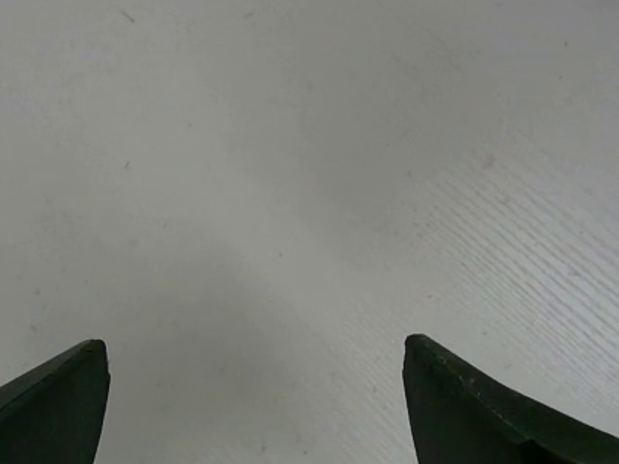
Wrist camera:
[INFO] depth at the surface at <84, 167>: 32.0 cm
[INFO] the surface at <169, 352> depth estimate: 30.4 cm
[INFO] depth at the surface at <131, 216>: 31.4 cm
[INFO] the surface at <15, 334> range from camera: 31.6 cm
